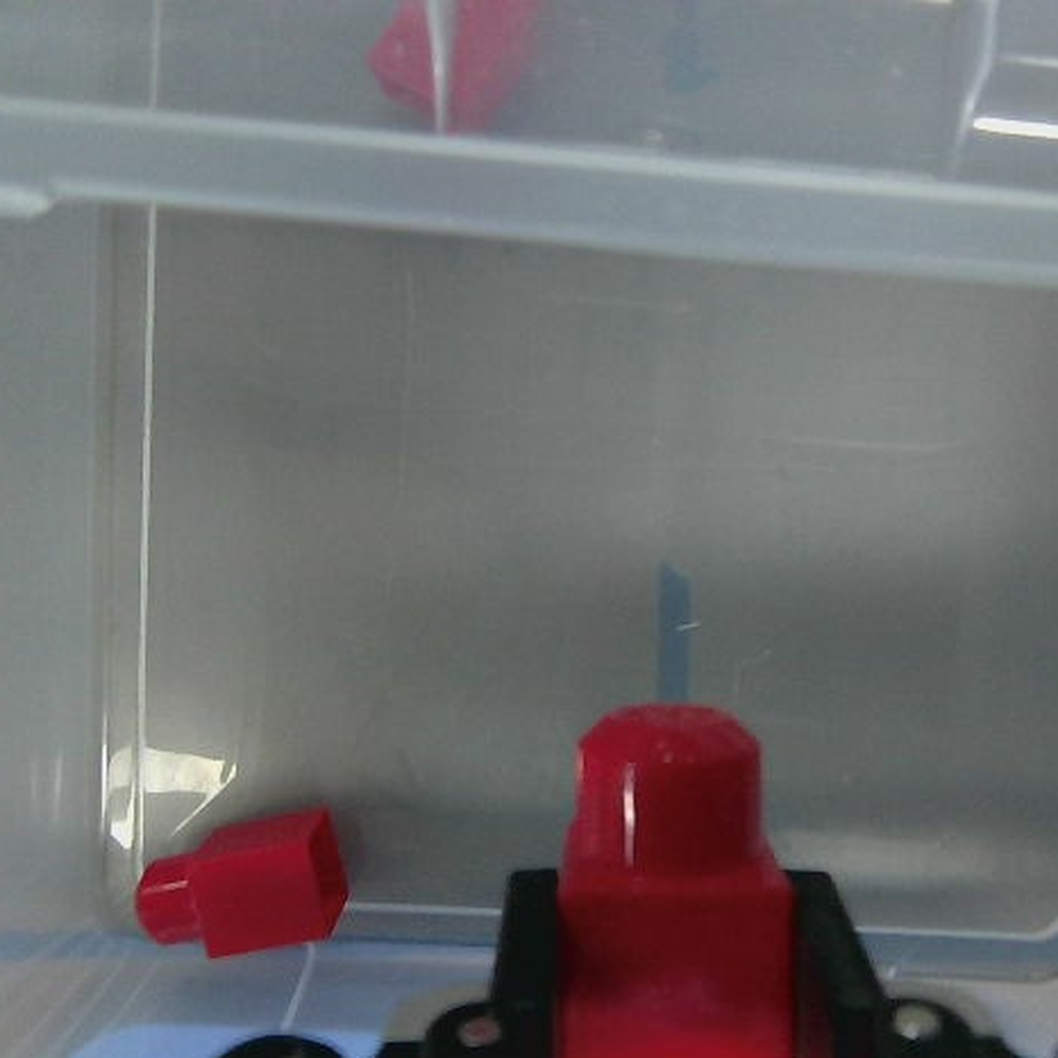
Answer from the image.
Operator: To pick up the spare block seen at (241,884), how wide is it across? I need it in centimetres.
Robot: 3.9 cm
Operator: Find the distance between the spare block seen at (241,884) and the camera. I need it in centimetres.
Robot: 30.5 cm
